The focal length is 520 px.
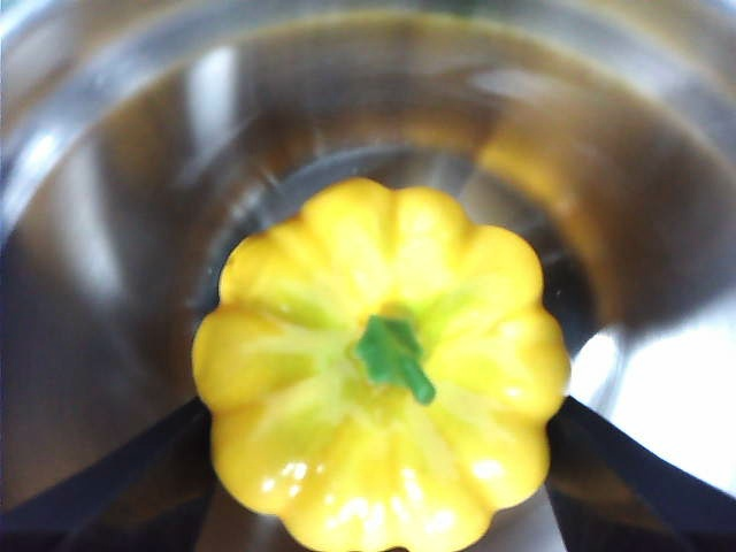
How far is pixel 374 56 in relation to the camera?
0.125 meters

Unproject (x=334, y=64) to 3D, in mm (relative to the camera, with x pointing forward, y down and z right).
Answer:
(126, -51, -10)

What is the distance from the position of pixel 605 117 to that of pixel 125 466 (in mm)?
124

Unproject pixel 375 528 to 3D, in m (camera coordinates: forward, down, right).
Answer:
(0.085, 0.041, 0.000)

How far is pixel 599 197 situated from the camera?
0.140m

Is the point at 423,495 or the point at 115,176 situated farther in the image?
the point at 115,176

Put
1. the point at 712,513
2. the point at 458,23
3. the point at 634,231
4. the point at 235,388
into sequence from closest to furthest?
1. the point at 712,513
2. the point at 235,388
3. the point at 458,23
4. the point at 634,231

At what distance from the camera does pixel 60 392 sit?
11.4 cm

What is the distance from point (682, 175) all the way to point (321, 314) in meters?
0.093

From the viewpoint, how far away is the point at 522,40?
116 millimetres

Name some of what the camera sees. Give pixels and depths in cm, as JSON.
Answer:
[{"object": "pumpkin", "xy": [380, 358], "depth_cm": 8.6}]

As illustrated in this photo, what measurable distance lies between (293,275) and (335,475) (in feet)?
0.115

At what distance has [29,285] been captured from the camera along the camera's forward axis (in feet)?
0.357

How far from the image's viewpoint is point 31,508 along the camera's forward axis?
7.3cm

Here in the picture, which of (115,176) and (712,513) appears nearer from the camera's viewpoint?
(712,513)

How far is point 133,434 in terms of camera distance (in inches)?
5.15

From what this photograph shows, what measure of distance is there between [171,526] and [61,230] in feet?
0.222

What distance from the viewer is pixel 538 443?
0.093 meters
